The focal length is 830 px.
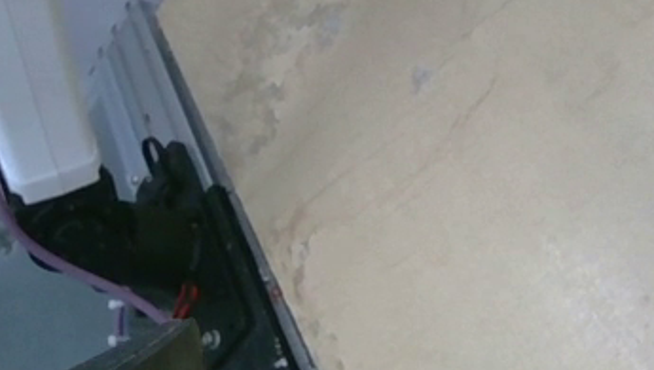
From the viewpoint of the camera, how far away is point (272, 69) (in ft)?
2.127

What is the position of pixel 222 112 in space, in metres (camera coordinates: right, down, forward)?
(-0.083, -0.060, 0.692)

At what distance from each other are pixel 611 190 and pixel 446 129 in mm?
123

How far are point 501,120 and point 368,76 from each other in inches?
4.95

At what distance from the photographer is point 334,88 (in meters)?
0.585

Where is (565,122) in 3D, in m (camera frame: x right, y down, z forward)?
(0.128, -0.033, 0.428)

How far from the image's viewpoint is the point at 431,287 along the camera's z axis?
1.589ft

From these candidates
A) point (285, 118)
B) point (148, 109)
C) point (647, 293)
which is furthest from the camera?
point (148, 109)

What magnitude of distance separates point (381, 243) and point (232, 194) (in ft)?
0.592

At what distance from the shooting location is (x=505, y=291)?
17.40 inches

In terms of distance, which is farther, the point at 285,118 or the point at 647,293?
the point at 285,118

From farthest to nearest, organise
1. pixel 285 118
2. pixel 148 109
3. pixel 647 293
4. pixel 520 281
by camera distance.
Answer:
pixel 148 109 → pixel 285 118 → pixel 520 281 → pixel 647 293

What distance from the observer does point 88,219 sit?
0.572m

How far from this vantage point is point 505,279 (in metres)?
0.443

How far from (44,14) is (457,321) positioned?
11.63 inches

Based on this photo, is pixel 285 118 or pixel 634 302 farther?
pixel 285 118

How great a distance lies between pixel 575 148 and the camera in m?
0.421

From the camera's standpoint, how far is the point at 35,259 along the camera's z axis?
0.577m

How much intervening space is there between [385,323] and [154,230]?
0.205 metres

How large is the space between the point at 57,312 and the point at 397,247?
44.5 centimetres

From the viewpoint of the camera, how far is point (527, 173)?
0.443 metres

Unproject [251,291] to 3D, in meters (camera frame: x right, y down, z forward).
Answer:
(-0.051, 0.075, 0.606)
